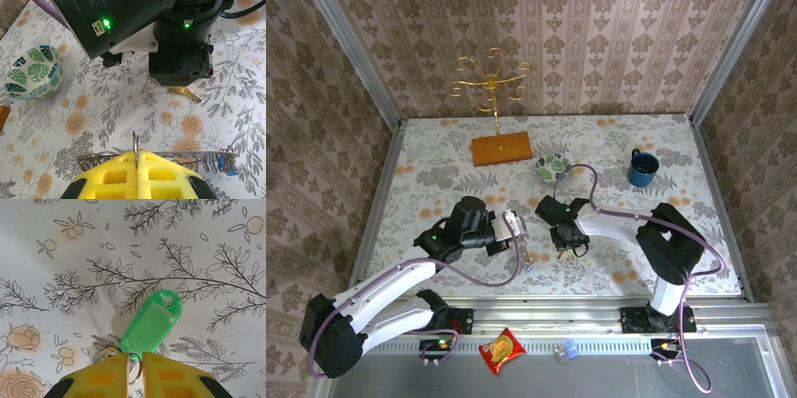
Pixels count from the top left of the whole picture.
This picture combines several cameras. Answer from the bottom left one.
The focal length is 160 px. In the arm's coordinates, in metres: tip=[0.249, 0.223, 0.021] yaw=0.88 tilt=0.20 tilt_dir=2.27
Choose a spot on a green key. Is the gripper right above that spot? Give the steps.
Green key: at (151, 321)
Spot straight below the gripper: (135, 352)
Offset right in the image: about 0.010 m
Offset up in the image: about 0.020 m
Image right, in the arm's axes = (cos(yaw), sin(yaw)) = (cos(0.88), sin(0.88)) = (0.637, 0.771)
Image up, in the arm's axes = (-sin(yaw), cos(yaw)) = (-0.771, 0.637)
Move = offset right * image right + offset up * image up = 0.010 * (0.637, 0.771) + 0.020 * (-0.771, 0.637) = (-0.009, 0.020) m
Goal = tip + move = (0.249, 0.223) + (-0.009, 0.020) = (0.240, 0.243) m
Length of the move = sqrt((-0.009)^2 + 0.020^2) = 0.022 m
Lined up (within 0.02 m)? 0.022 >= 0.02, so no
